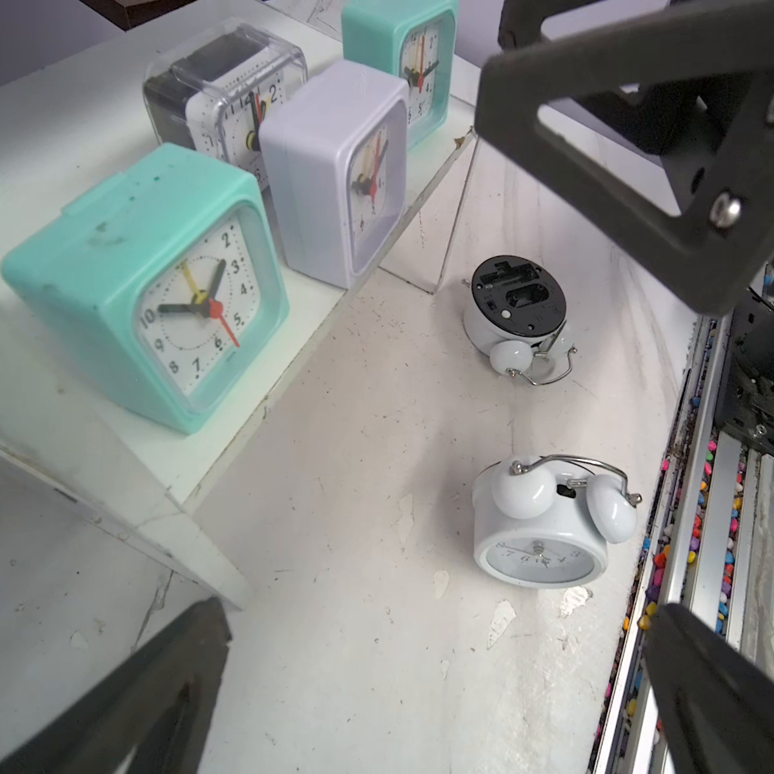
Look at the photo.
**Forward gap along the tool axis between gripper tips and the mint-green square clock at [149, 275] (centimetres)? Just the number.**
4.4

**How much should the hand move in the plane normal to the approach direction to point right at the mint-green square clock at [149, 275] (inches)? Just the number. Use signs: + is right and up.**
-2.8, 2.4

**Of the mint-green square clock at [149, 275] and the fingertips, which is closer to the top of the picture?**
the mint-green square clock at [149, 275]

